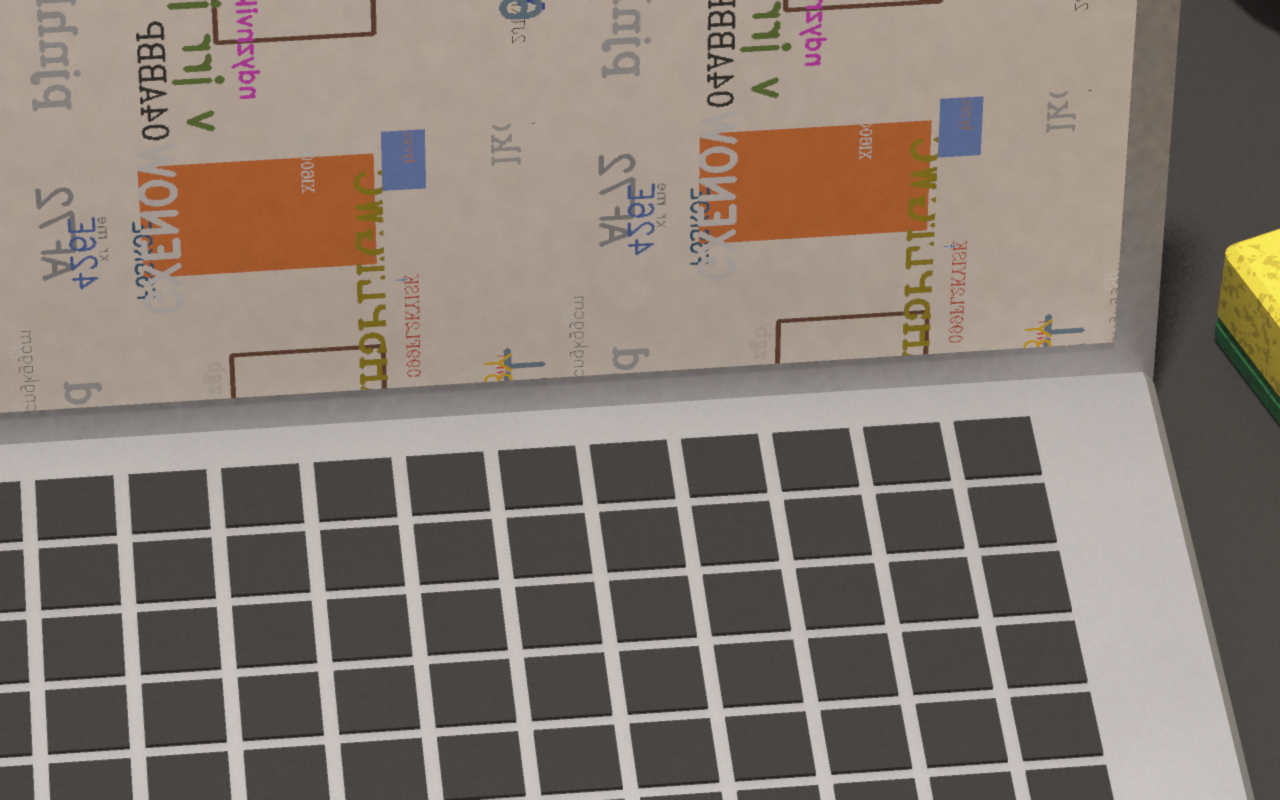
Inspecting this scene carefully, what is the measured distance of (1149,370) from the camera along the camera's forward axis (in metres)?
1.17

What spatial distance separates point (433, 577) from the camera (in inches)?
44.11

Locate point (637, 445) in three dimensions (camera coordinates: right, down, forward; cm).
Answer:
(-0.1, 0.9, 114.7)

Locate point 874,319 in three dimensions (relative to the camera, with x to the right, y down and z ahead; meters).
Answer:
(0.049, -0.017, 1.150)

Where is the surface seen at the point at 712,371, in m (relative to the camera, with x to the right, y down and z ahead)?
(0.015, -0.006, 1.154)

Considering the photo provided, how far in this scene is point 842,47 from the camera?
110.9 cm

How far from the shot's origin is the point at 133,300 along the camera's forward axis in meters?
1.13

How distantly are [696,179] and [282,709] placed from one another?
137 millimetres

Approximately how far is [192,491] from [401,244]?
6.7 centimetres

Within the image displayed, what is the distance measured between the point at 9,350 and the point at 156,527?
0.154 ft

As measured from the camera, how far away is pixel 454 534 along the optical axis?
1129mm

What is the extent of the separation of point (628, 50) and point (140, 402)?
0.420 ft

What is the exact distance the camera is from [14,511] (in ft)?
3.71

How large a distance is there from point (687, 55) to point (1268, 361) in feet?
0.49

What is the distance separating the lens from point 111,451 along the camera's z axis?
1144 mm

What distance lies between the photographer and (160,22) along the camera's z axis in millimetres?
1087

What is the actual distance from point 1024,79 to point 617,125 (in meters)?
0.08

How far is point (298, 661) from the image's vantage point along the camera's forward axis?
1.10 m
